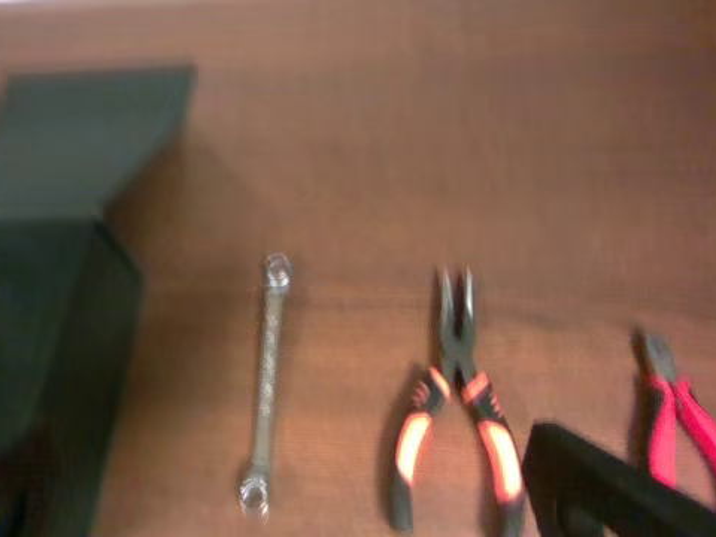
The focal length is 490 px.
Q1. If the arm carries something sideways from the wrench at <255, 485> to the pliers at <458, 373>, which direction does it move across the picture, right or left?
A1. Right.

Q2. From the viewpoint of someone facing the lens, which side is the pliers at <458, 373> on when compared to the wrench at <255, 485>, right or left?
A2. Left.

